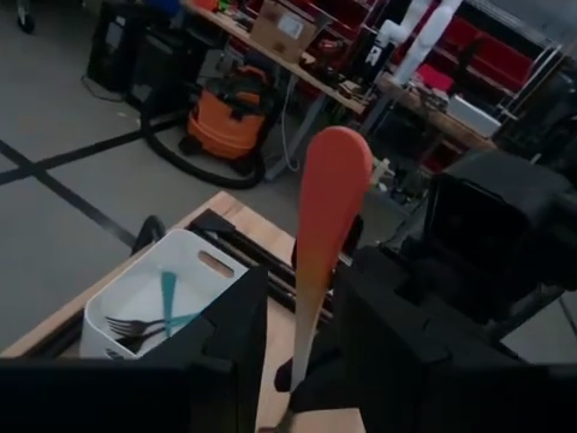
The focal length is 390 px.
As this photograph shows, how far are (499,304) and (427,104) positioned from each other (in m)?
2.35

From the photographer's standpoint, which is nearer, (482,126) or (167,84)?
(482,126)

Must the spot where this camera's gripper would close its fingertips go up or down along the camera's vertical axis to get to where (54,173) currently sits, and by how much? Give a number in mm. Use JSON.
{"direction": "up", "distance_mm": 223}

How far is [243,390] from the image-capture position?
6.4 centimetres

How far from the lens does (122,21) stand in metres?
2.57

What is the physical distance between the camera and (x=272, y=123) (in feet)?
9.15

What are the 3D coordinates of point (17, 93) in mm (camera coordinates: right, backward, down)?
(-1558, -2150, -709)

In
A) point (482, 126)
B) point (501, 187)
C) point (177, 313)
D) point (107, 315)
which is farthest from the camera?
point (482, 126)

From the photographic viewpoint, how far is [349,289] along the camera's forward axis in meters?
0.09

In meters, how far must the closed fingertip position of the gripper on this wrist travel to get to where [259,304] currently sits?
0.03

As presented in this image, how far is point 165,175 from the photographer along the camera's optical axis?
222.9 centimetres

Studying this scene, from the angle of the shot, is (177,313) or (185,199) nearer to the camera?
(177,313)

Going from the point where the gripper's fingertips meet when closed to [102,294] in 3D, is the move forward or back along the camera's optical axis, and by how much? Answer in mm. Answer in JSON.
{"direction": "forward", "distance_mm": 268}

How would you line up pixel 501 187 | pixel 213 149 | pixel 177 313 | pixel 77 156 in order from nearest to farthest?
pixel 501 187
pixel 177 313
pixel 77 156
pixel 213 149

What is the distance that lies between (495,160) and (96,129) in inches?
97.32

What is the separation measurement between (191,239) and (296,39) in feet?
7.72

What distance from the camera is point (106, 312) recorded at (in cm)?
41.6

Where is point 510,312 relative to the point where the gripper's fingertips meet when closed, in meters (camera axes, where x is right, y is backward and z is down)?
(0.105, -0.087, 0.027)

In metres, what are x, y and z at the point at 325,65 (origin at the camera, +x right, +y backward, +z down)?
(0.251, -2.723, -1.048)

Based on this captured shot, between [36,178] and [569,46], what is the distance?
4.86 m

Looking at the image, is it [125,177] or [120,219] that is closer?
[120,219]

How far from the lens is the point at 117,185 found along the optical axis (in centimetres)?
194.3

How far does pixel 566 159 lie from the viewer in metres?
0.21

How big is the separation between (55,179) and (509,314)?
1.99 meters

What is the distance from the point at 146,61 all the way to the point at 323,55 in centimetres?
122.5

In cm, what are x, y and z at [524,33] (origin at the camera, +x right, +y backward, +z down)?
(237.5, -401.5, -184.8)

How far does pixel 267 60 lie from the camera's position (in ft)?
9.22
